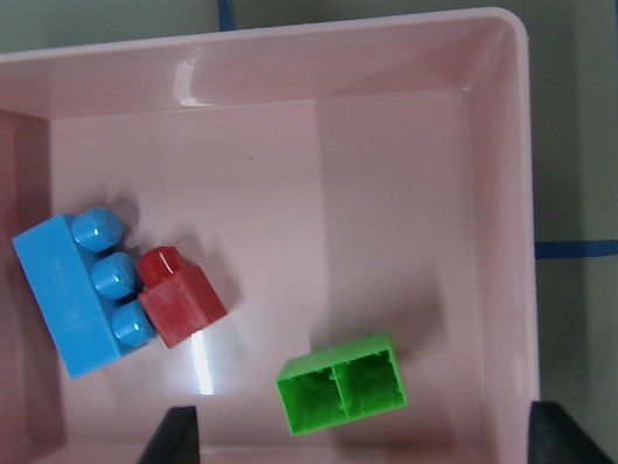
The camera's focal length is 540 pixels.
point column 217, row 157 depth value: 35.1 centimetres
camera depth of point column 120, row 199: 36.1 centimetres
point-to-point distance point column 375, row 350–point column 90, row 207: 20.9 centimetres
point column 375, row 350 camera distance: 29.9 centimetres
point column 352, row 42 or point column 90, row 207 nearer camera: Point column 352, row 42
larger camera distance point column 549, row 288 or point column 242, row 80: Point column 549, row 288
